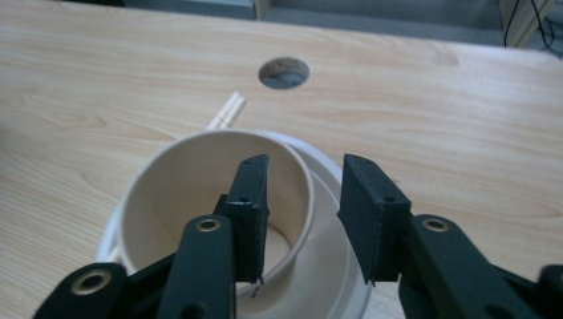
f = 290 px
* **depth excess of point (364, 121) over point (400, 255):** 16.3 centimetres
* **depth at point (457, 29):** 129.0 centimetres
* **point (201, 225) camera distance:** 7.0 centimetres
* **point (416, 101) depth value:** 24.6 centimetres
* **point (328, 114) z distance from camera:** 24.3 centimetres
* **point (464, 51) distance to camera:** 28.1 centimetres
